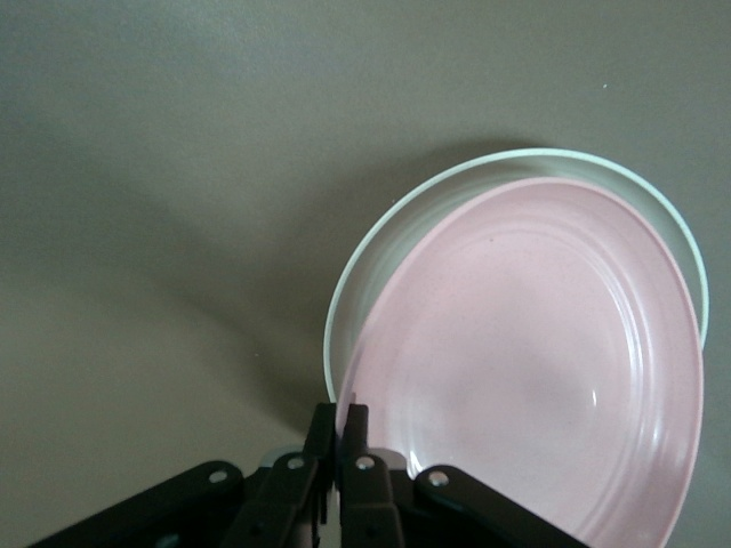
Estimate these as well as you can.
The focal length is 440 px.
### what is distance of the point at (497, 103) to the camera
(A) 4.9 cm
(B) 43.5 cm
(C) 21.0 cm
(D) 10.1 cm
C

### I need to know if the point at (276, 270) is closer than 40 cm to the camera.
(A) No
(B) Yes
B

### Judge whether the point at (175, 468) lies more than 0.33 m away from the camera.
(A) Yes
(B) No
B

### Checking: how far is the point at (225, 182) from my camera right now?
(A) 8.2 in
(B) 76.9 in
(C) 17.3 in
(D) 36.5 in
A

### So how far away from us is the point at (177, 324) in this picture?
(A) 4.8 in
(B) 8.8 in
B

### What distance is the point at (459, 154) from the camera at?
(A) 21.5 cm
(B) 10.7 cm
A

